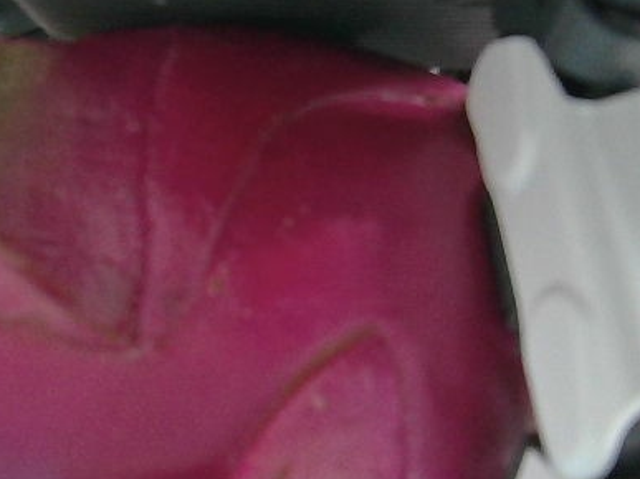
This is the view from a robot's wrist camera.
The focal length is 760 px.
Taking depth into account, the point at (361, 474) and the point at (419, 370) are 14 mm apart.
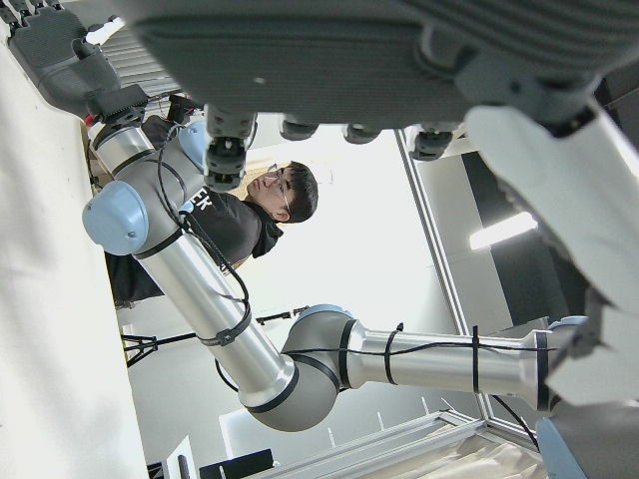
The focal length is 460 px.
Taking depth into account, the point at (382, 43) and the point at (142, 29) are 57 mm apart.
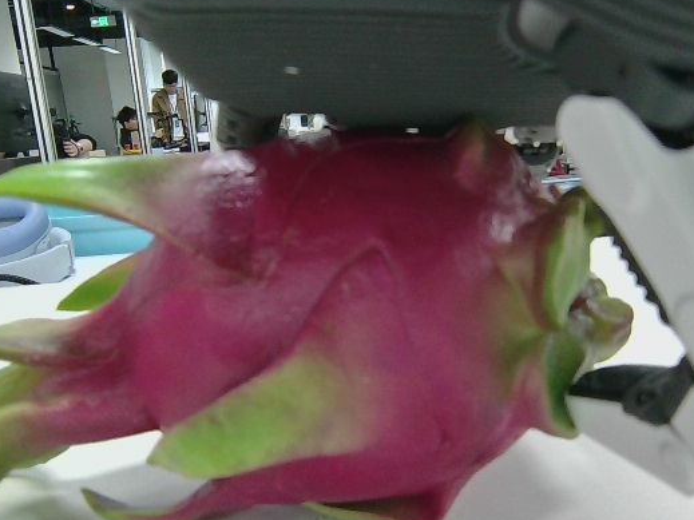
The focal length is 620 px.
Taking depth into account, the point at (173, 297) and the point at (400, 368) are 48 mm apart.
